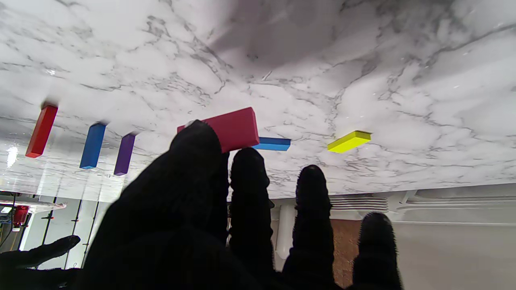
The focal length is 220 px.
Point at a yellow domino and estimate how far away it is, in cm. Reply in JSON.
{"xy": [359, 137], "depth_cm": 21.6}
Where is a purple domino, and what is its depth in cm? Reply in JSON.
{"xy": [127, 140], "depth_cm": 23.9}
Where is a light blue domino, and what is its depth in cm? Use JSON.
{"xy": [276, 144], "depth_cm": 24.0}
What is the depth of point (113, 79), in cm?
15.0
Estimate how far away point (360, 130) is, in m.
0.215
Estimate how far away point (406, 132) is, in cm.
21.7
